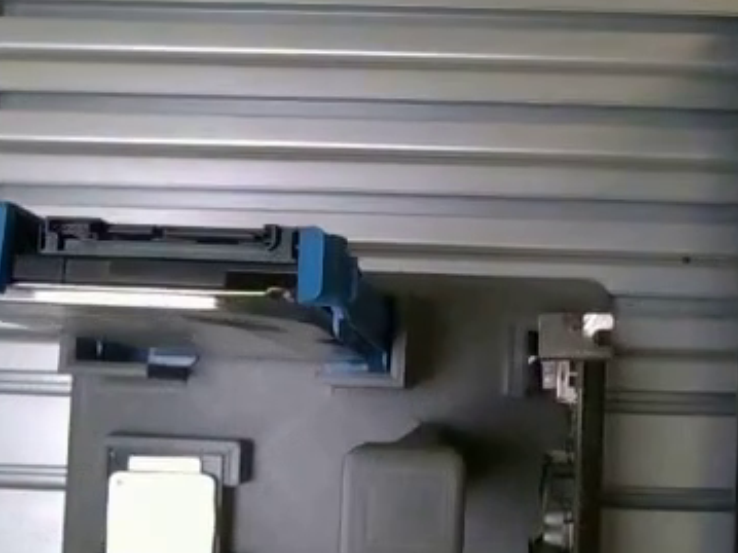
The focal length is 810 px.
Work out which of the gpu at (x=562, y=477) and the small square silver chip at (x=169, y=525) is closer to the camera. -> The gpu
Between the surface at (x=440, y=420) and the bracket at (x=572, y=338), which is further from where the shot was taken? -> The surface at (x=440, y=420)
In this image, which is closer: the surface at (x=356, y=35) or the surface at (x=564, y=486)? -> The surface at (x=564, y=486)
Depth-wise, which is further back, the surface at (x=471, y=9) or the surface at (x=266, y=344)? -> The surface at (x=471, y=9)
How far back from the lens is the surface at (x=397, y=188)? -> 0.345 m
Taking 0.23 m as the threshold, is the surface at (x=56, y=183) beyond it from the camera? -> Yep
